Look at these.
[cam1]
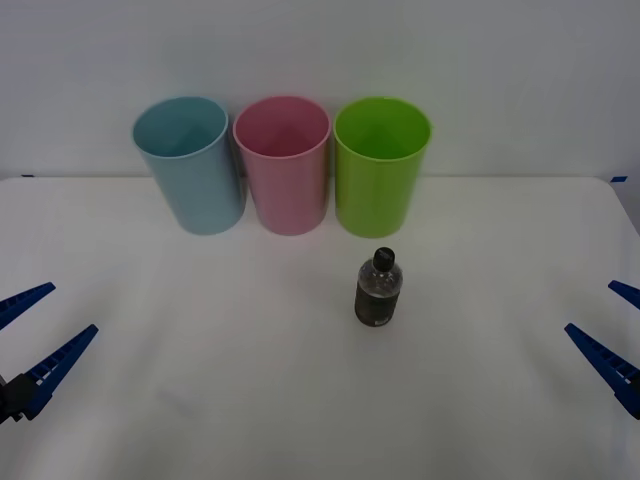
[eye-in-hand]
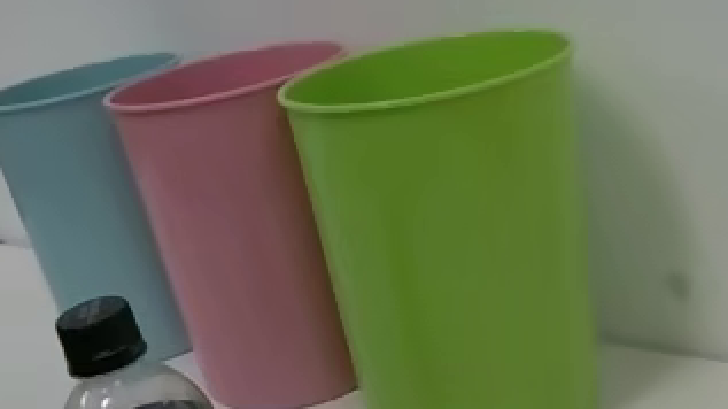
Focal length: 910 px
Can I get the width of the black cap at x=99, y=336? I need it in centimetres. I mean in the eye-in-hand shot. 3.0
